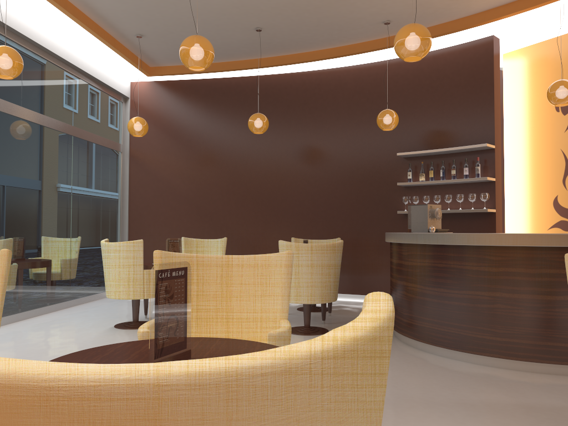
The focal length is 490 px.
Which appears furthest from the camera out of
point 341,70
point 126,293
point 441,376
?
point 341,70

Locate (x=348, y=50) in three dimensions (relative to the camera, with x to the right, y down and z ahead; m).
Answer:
(1.00, -2.52, 7.63)

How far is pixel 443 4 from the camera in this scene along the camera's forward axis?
6254 mm

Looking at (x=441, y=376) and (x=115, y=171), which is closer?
(x=441, y=376)

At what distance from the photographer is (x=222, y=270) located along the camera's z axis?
8.81 ft

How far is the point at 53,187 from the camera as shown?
22.1 ft

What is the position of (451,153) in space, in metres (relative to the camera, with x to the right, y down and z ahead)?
(2.42, -0.86, 7.10)

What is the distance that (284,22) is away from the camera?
22.4 feet

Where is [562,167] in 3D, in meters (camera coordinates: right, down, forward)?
(3.79, -0.61, 6.68)

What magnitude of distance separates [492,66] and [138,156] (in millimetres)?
5941

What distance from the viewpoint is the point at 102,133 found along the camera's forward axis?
8.08m

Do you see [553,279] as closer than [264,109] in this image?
Yes

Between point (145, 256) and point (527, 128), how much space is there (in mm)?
6523

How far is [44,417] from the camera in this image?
0.46 meters

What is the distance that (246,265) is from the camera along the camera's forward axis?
2.67 metres

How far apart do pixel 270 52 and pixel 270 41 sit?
17.4 inches

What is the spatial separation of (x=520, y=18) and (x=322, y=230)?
4087 mm

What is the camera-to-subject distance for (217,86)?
8.65 meters

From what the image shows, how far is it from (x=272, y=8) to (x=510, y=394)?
5215 millimetres

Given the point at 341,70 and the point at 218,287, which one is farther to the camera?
the point at 341,70

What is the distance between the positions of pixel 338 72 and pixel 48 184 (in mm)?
4725

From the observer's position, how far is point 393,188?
7.61 m

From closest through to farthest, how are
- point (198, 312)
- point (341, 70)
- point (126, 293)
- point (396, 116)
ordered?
point (198, 312)
point (126, 293)
point (396, 116)
point (341, 70)
